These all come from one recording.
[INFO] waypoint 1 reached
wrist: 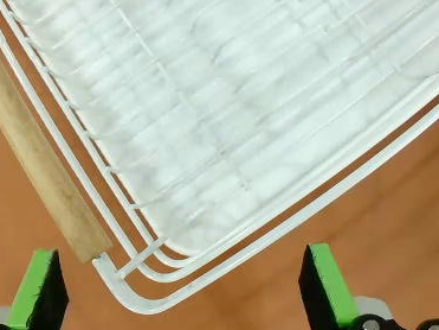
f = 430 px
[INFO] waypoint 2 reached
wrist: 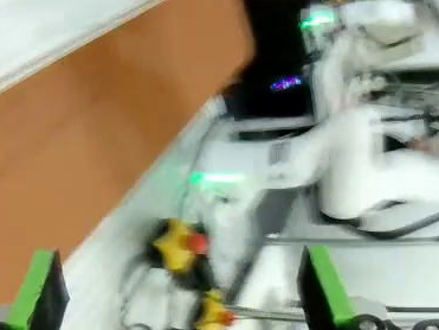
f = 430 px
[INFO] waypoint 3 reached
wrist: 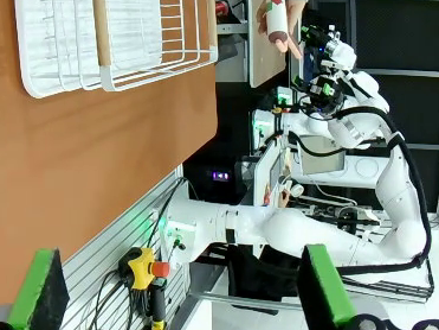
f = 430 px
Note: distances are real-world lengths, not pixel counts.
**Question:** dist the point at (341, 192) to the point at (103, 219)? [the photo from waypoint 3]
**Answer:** ~138.3 inches

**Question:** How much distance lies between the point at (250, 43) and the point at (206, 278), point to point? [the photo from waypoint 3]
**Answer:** ~49.0 inches

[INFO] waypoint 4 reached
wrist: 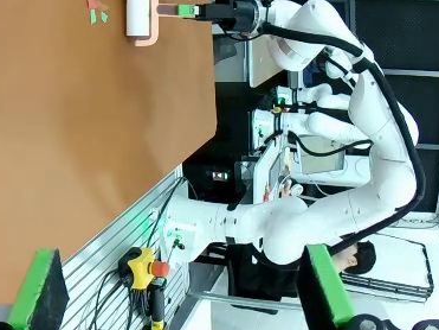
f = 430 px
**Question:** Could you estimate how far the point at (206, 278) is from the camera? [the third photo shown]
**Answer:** ~83.2 inches

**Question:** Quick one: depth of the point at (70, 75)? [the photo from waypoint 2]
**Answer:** ~20.5 inches

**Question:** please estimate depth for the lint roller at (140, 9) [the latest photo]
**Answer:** ~28.3 inches

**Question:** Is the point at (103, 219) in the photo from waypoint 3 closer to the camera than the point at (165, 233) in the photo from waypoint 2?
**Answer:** yes

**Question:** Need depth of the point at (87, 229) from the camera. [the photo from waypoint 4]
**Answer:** ~25.7 inches

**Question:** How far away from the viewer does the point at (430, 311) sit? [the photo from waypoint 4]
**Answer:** ~115.8 inches

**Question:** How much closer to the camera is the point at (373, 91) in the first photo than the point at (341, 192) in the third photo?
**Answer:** 143.8 inches

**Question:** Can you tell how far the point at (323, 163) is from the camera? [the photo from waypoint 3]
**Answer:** ~138.9 inches

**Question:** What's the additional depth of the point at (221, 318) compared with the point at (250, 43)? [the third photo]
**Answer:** ~30.1 inches

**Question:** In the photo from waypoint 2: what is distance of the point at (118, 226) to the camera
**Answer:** ~29.3 inches

